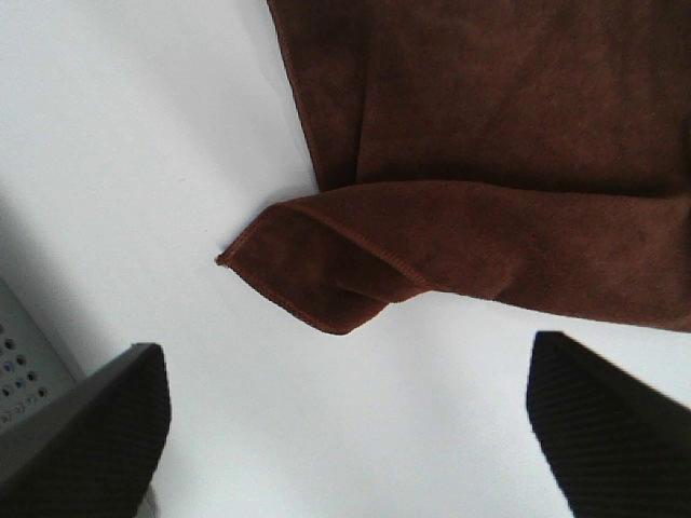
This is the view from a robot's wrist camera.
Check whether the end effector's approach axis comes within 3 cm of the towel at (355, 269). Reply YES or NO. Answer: NO
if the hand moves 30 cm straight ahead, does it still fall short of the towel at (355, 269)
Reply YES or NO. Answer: NO
